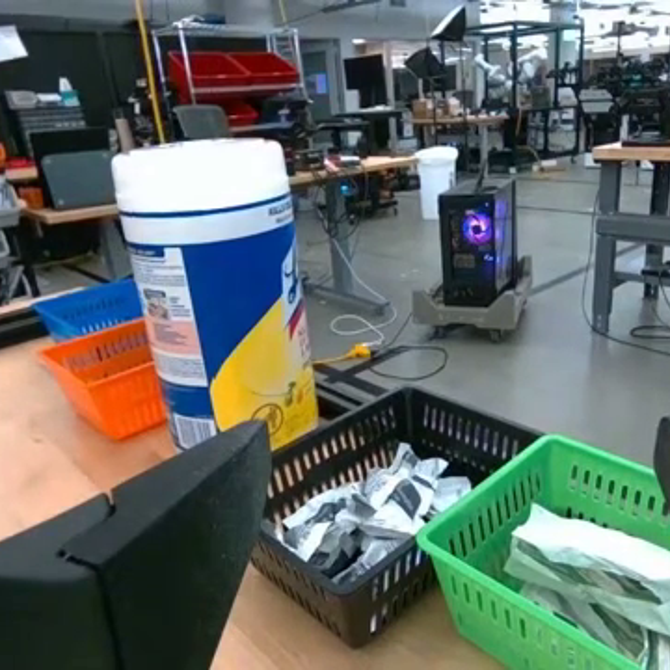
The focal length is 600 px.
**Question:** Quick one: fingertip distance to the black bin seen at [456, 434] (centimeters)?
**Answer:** 27.2 cm

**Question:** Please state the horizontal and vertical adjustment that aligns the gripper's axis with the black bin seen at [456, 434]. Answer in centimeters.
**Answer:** right 2.1 cm, then down 13.3 cm

